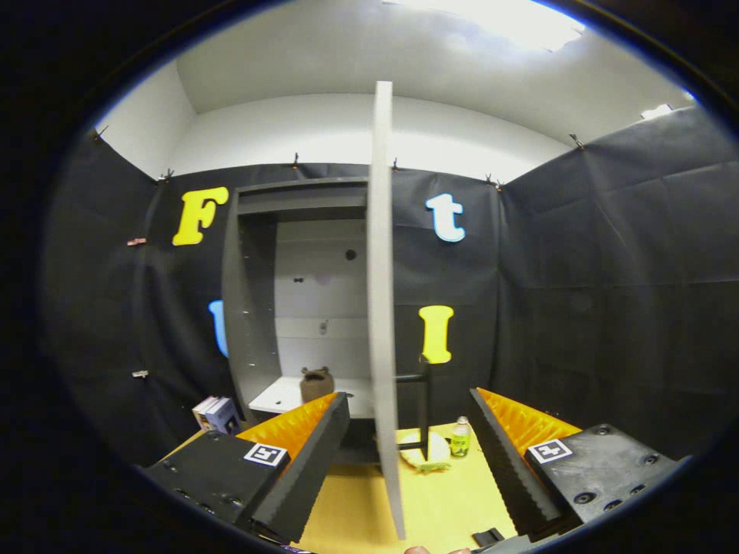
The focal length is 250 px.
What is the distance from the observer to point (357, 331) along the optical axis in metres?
0.81

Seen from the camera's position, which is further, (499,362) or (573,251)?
(499,362)

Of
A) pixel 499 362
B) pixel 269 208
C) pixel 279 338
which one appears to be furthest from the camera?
pixel 499 362

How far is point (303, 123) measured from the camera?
3.843 feet

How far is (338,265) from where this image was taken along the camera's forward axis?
827mm

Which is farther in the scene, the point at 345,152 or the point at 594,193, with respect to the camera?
the point at 345,152

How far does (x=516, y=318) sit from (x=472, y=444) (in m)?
0.73

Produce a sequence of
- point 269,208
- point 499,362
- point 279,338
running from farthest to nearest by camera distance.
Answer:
point 499,362 > point 279,338 > point 269,208

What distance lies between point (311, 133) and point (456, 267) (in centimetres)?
118.9

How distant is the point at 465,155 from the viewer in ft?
4.24

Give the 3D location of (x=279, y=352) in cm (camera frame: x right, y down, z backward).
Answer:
(-32.2, 29.3, -79.0)

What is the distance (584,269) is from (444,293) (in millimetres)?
662

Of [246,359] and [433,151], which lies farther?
[433,151]

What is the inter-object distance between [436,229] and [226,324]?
3.329 ft

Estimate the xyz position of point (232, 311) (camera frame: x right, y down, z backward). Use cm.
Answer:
(-36.1, 9.7, -56.9)

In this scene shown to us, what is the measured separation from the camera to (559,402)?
0.67 metres

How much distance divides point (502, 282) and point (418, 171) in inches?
32.08

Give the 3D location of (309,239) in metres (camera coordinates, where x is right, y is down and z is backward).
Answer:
(-0.211, -0.146, -0.831)

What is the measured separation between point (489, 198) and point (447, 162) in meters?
0.35

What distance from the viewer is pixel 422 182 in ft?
3.90

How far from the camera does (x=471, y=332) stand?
1.14m

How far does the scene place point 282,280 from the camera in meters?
0.81

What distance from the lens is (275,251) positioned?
82.3 cm
